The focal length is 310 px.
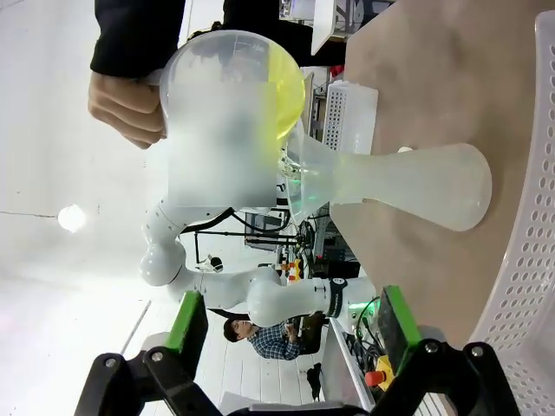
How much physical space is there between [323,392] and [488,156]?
1267mm

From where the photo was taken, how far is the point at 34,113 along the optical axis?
348.5cm

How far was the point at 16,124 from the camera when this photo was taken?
3.424 meters

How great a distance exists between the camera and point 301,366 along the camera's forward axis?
121.28 inches

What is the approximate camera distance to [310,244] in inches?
82.71

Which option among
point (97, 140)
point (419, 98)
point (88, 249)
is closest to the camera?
point (419, 98)

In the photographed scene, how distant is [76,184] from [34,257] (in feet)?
5.136

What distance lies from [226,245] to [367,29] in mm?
3991

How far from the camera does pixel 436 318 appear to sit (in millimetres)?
381

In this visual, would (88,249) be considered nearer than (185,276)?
No

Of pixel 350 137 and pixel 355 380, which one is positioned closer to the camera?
pixel 350 137

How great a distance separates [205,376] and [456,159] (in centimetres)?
315.4

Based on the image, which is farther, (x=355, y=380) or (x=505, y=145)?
(x=355, y=380)

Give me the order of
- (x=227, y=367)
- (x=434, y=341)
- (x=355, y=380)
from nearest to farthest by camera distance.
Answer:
1. (x=434, y=341)
2. (x=355, y=380)
3. (x=227, y=367)

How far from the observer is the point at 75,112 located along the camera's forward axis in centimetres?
370.8

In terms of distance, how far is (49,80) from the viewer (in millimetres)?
3423

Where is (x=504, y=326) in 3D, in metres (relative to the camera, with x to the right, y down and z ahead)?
(0.184, 0.092, 0.198)

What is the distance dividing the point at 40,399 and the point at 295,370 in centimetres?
266.7

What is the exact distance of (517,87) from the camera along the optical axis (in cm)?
24.0

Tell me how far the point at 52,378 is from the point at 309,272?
2807 mm

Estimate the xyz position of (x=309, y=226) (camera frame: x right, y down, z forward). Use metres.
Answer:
(0.212, 0.093, 2.166)

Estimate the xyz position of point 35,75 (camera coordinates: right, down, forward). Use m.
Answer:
(-3.573, -2.026, 3.312)

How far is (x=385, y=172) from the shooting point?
29.5 cm
